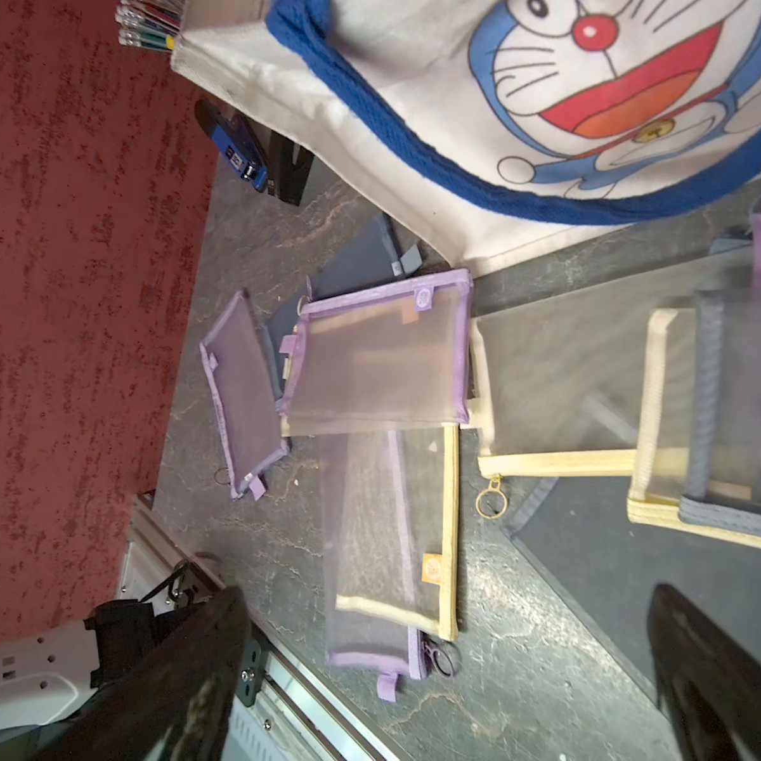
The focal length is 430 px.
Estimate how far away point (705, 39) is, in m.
0.16
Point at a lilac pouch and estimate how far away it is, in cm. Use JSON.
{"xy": [234, 366], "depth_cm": 56.9}
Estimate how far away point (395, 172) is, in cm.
26.2
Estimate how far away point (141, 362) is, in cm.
68.8
